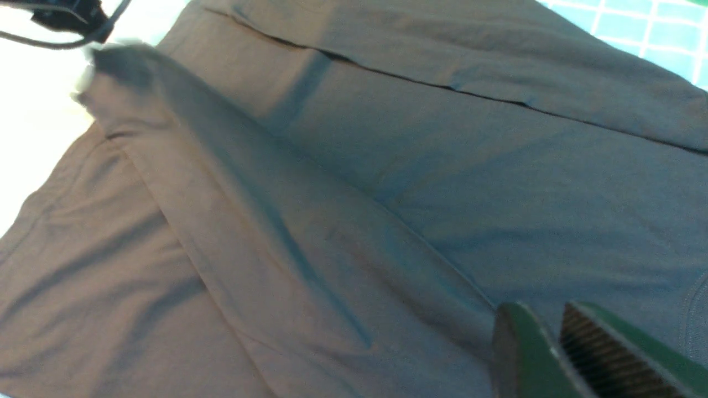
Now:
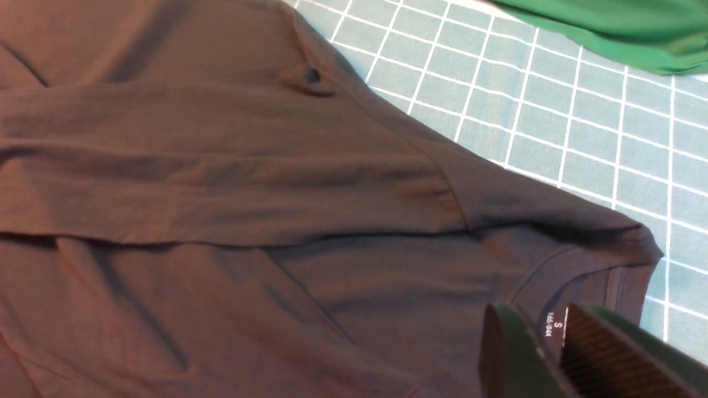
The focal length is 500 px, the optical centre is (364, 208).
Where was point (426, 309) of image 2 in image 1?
[598, 300]
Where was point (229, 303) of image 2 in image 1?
[403, 290]
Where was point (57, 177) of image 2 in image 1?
[256, 183]
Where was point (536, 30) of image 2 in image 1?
[706, 8]
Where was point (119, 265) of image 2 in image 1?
[309, 255]
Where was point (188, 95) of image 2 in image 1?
[356, 107]
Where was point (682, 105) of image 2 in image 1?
out of view
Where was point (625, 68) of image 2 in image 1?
out of view
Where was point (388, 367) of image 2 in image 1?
hidden
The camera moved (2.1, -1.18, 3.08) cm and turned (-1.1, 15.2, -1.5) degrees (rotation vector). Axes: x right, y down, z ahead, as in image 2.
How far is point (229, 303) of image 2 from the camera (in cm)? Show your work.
Same point in image 1: (403, 290)
Lens distortion: small
With the camera's turn undone = (403, 290) rotated by (1.1, -15.2, 1.5) degrees = (267, 281)
Shift in x = 267 − 229 = 38 px
Pixels from centre = 267 − 364 = -97 px
Depth = (focal length × move right − pixels from centre × move ahead) ÷ shift = (500 × 2.1 − (-97) × 3.08) ÷ 38 = (1050 − (-298.76)) ÷ 38 = 1348.76 ÷ 38 = 35.5 cm
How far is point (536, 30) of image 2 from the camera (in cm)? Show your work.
Same point in image 1: (706, 8)
Lens distortion: small
With the camera's turn undone = (706, 8) rotated by (1.1, -15.2, 1.5) degrees = (544, 30)
Shift in x = 544 − 536 = 8 px, too small to triangulate
Estimated depth ≈ 53.4 cm
